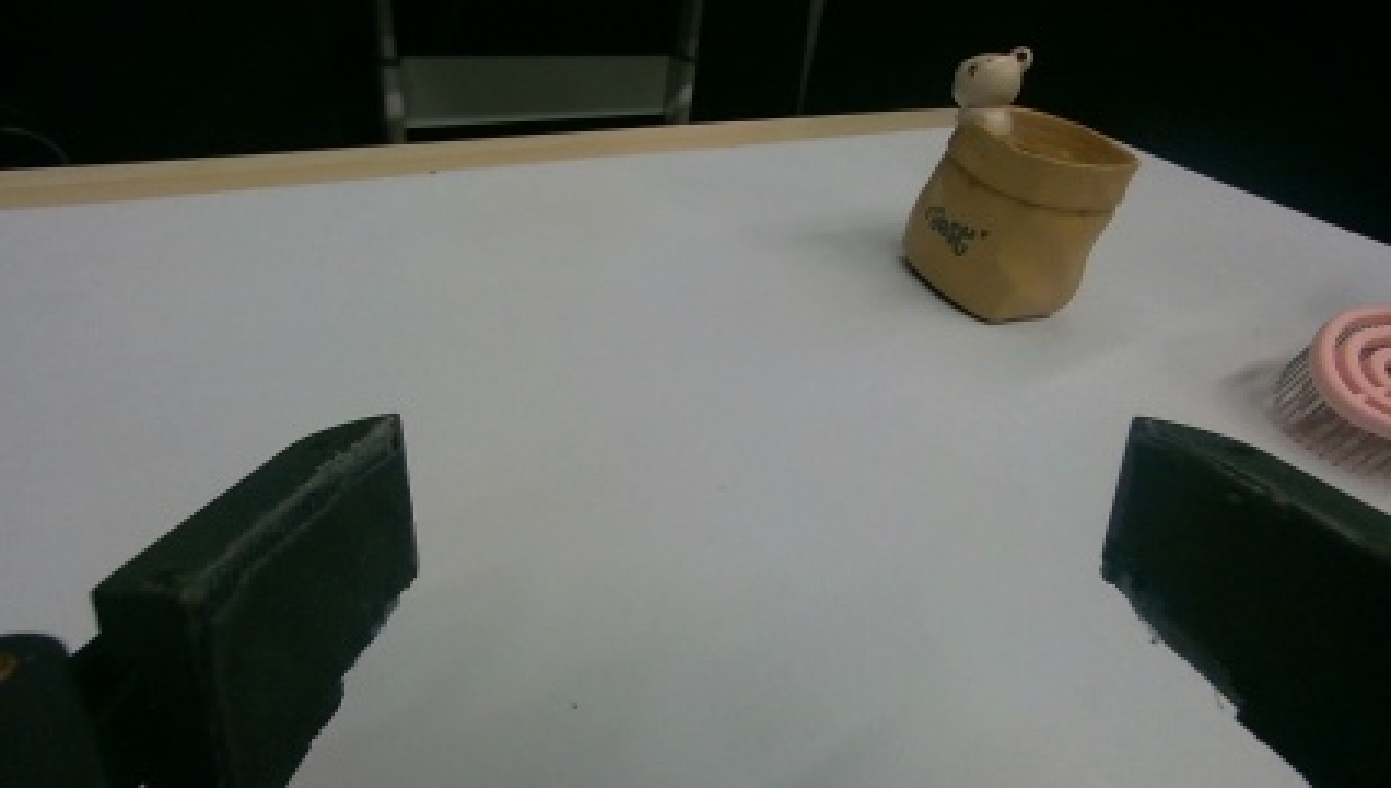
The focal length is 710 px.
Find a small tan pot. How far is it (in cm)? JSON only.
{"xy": [1021, 195], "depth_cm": 29.5}
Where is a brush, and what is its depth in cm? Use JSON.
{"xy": [1336, 379], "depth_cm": 27.6}
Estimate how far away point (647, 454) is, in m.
0.230
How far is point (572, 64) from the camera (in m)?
1.692
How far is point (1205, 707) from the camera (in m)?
0.186
